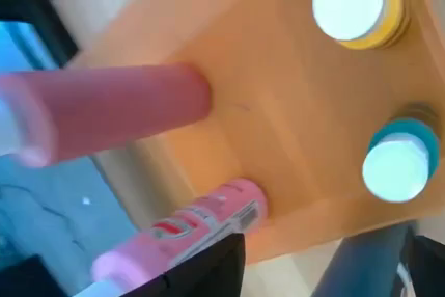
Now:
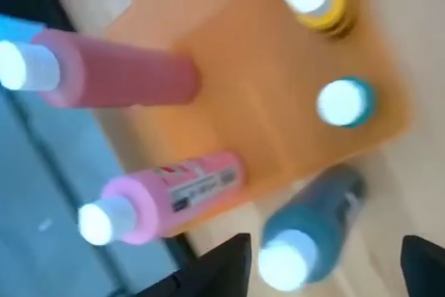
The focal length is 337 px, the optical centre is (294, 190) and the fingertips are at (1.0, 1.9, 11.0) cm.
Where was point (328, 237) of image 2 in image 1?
out of view
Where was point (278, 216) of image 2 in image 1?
out of view
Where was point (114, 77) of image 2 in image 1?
[97, 120]
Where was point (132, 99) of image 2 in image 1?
[125, 135]
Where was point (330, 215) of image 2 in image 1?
out of view
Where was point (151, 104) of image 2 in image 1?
[154, 134]
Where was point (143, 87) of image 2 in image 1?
[138, 118]
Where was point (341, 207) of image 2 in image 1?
out of view
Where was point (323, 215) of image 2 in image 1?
out of view
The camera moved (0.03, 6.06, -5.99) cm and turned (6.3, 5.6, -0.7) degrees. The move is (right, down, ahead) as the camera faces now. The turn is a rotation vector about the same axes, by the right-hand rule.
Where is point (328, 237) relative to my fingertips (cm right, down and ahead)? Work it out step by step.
Match in image 1: out of view, so can't triangulate
Estimated depth ≈ 18.9 cm
Right of the camera = (x - centre x) * depth / focal length = (328 - 294) * 18.9 / 337 = 1.9 cm
Down from the camera = (y - centre y) * depth / focal length = (237 - 190) * 18.9 / 337 = 2.6 cm
From the fingertips = (right, down, depth) - fingertips = (1.9, 2.6, 18.9) - (1.0, 1.9, 11.0) = (0.9, 0.7, 7.9) cm
Is that point where the fingertips would close? no
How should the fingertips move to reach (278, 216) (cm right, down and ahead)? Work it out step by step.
Match in image 1: out of view, so can't triangulate
Estimated depth ≈ 19.8 cm
Right of the camera = (x - centre x) * depth / focal length = (278 - 294) * 19.8 / 337 = -0.9 cm
Down from the camera = (y - centre y) * depth / focal length = (216 - 190) * 19.8 / 337 = 1.5 cm
From the fingertips = (right, down, depth) - fingertips = (-0.9, 1.5, 19.8) - (1.0, 1.9, 11.0) = (-1.9, -0.4, 8.8) cm
Is that point where the fingertips would close? no
